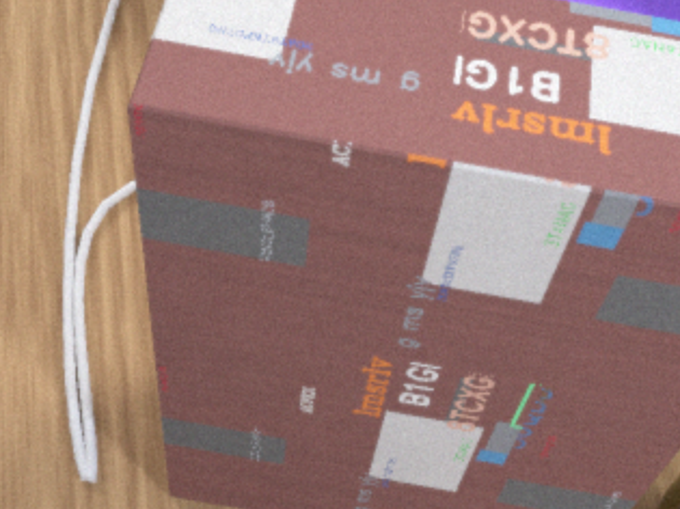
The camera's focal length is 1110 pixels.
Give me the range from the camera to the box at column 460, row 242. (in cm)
25.9 centimeters

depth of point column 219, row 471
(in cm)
38.7 centimeters

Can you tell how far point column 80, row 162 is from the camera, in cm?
49.8 centimeters

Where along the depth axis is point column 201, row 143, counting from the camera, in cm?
24.5 centimeters

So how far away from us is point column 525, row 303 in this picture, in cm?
27.5 centimeters

